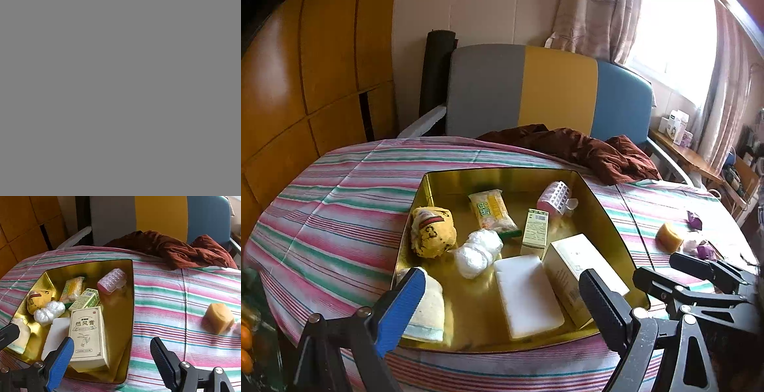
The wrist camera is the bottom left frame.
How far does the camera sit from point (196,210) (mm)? 635 mm
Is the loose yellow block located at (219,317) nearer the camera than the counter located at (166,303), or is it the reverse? the loose yellow block
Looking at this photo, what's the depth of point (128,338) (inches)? 8.7 in
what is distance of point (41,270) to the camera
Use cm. 48.0 cm
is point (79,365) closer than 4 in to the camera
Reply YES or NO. NO
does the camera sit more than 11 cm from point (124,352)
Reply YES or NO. YES
